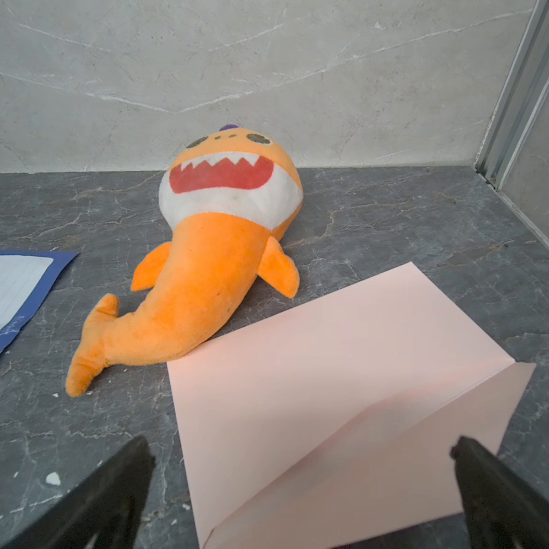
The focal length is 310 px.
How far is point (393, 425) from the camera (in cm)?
18.5
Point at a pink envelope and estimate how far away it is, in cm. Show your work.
Position in the image: (314, 356)
Opposite edges: (183, 457), (523, 363)
Apparent size = sqrt((523 - 183)^2 + (457 - 363)^2) = 353 px
Real size: about 22.6 cm
Depth = focal length * real size / apparent size = 310 * 22.6 / 353 = 19.8 cm
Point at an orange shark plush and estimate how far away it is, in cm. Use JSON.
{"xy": [195, 285], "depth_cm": 18.8}
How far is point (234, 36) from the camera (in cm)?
34.7
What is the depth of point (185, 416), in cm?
18.5
